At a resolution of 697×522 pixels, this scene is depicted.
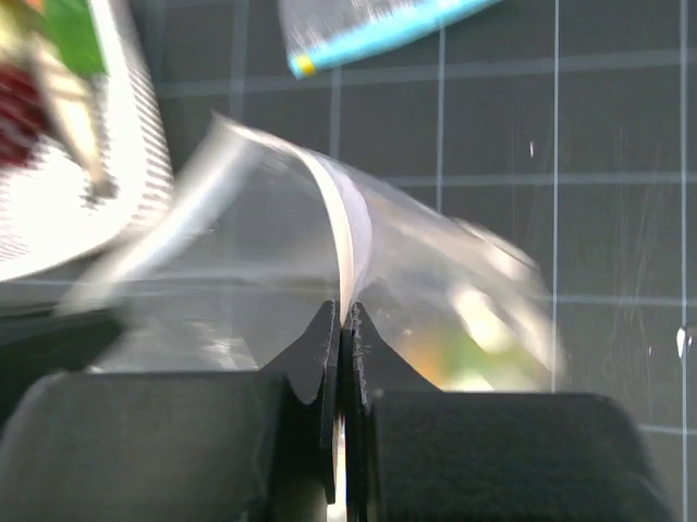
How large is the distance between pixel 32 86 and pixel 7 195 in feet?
0.42

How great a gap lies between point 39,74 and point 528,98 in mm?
501

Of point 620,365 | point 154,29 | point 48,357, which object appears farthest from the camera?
point 154,29

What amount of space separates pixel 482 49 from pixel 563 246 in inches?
7.91

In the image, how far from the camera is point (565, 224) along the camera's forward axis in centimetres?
38.2

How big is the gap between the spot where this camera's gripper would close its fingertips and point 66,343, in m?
0.12

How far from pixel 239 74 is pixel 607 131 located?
0.37 metres

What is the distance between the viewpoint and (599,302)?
1.224ft

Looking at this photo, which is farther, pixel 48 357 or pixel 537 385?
pixel 537 385

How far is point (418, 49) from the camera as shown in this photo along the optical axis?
1.364ft

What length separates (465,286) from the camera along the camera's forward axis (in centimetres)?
39.9

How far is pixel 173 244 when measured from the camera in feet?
1.54

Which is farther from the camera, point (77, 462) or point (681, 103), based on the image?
point (681, 103)

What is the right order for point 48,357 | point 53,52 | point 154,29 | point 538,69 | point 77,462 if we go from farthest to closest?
point 154,29 → point 53,52 → point 538,69 → point 48,357 → point 77,462

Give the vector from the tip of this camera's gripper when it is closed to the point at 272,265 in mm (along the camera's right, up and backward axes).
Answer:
(-78, 12, -295)

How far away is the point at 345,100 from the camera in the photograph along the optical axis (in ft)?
1.40

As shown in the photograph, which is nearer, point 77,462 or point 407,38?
point 77,462

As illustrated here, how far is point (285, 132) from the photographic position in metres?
0.44

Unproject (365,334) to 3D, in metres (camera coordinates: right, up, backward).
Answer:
(0.004, -0.019, -0.109)

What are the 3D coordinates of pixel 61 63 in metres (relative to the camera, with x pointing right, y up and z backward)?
(-0.305, 0.208, -0.445)

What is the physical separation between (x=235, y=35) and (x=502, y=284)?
0.38 meters

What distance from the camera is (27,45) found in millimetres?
450

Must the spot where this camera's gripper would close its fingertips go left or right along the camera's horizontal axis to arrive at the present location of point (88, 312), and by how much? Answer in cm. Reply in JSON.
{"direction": "left", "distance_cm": 11.1}

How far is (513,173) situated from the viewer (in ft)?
1.29

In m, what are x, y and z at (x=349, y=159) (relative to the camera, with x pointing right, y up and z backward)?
(-0.001, 0.100, -0.424)

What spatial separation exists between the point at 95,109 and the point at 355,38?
299mm

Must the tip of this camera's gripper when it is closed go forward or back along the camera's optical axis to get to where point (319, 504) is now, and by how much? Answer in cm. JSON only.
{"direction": "back", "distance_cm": 7.6}
